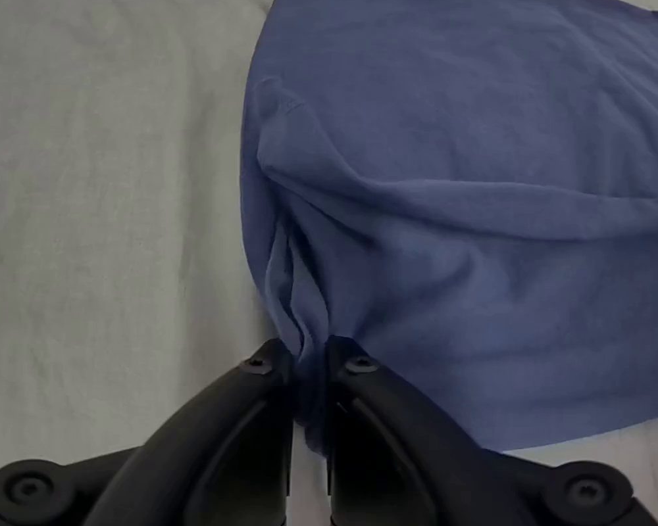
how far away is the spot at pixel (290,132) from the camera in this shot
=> 0.164 m
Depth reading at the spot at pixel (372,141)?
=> 0.170 m
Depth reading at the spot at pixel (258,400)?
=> 0.083 m
